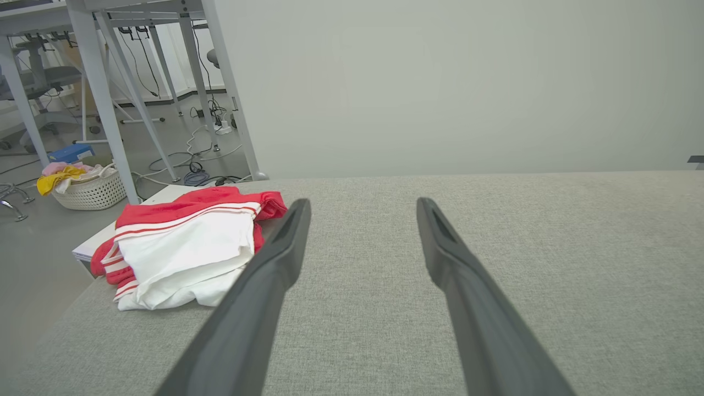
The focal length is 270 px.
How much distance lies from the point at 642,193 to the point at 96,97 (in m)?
1.368

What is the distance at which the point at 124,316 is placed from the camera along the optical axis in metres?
0.267

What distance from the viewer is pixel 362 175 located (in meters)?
0.750

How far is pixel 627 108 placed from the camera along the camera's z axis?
584mm

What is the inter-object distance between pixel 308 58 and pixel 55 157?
1.406 metres

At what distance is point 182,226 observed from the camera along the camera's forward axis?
11.50 inches

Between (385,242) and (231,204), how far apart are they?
18.6 cm

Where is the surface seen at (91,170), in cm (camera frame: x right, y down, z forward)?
(-118.3, -8.6, 117.7)

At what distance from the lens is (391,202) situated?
0.394 m

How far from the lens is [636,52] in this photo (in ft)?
1.710

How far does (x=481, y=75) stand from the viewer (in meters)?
0.580

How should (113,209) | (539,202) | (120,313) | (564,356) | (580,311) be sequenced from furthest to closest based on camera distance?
1. (113,209)
2. (539,202)
3. (120,313)
4. (580,311)
5. (564,356)

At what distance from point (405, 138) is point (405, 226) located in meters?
0.387

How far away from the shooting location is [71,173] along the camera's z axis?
1.105 metres

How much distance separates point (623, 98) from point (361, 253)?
715 millimetres

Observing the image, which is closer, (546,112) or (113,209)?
(546,112)

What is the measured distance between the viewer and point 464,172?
71.5cm

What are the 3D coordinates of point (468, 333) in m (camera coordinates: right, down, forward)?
(0.028, 0.034, 0.062)

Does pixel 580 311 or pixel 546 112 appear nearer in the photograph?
pixel 580 311

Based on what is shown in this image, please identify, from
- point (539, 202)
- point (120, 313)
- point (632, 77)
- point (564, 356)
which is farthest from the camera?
point (632, 77)

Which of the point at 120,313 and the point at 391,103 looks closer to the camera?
the point at 120,313

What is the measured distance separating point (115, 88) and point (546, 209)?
132.07 inches

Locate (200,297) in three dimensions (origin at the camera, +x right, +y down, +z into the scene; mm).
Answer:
(-144, 104, 253)
